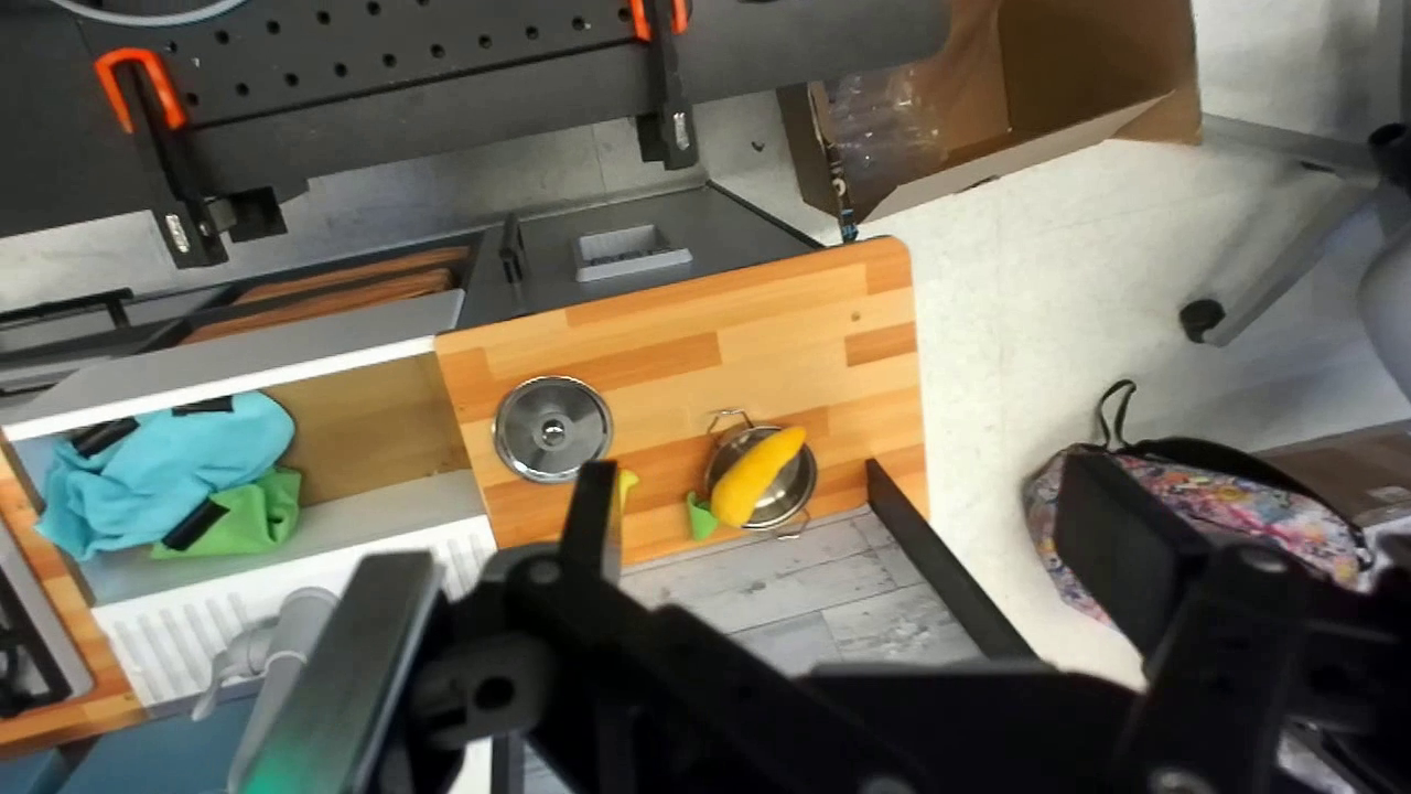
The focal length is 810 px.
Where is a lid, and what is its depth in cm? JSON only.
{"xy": [551, 428], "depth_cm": 64.7}
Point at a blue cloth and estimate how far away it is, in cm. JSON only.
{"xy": [125, 492], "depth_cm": 65.4}
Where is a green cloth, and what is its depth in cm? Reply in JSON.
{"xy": [251, 530], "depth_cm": 66.5}
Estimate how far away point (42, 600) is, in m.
0.630
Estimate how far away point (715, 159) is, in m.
1.123
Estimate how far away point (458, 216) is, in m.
1.105
